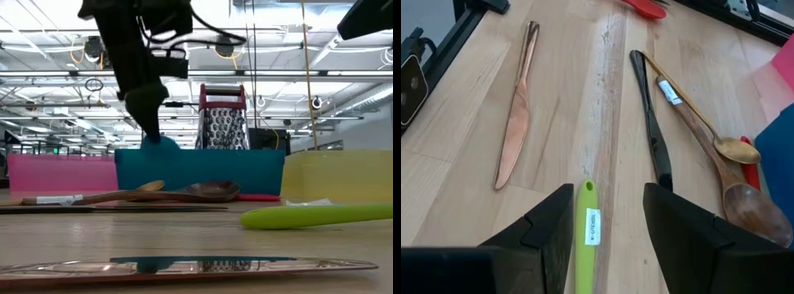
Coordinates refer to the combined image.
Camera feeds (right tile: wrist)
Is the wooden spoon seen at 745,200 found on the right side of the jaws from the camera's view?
Yes
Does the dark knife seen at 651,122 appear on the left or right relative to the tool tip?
Right
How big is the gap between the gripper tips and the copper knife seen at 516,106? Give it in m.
0.178 metres
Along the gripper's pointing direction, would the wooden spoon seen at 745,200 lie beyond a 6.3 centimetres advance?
Yes
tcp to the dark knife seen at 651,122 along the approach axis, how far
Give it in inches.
7.9 inches
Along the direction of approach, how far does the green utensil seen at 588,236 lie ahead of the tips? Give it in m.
0.069 metres
